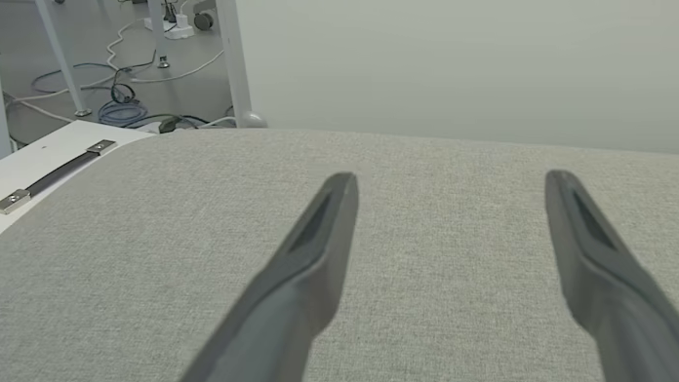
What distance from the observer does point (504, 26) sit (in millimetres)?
598

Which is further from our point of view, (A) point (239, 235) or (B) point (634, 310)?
(A) point (239, 235)

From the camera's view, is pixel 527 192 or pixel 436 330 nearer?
pixel 436 330

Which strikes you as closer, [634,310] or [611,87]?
[634,310]

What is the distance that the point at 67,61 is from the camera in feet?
4.342

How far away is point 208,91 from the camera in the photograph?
1499 mm

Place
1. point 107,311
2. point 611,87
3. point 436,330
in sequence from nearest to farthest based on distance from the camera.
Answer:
point 436,330 → point 107,311 → point 611,87

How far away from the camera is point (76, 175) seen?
1.616 ft

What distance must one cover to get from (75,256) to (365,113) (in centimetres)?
46.2

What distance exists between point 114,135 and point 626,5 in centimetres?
85.5

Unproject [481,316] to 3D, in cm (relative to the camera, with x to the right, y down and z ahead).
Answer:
(8.5, 7.5, 27.9)

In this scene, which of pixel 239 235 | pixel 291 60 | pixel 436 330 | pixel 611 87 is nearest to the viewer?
pixel 436 330

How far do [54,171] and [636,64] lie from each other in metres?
0.885

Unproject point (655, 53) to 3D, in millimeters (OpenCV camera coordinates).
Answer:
(422, -185, 561)

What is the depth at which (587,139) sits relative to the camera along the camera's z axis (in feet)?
2.170

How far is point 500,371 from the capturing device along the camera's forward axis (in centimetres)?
25.0

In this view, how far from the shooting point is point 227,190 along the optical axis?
16.21 inches

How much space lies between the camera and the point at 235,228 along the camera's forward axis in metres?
0.368

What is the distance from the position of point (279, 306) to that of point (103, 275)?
1.007 feet

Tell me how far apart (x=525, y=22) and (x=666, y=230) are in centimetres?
37.1

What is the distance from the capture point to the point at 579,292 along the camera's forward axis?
0.077 m

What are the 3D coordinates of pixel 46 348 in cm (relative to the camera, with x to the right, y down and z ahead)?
(-16.1, 8.7, 30.1)

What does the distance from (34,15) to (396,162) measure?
234.3 cm
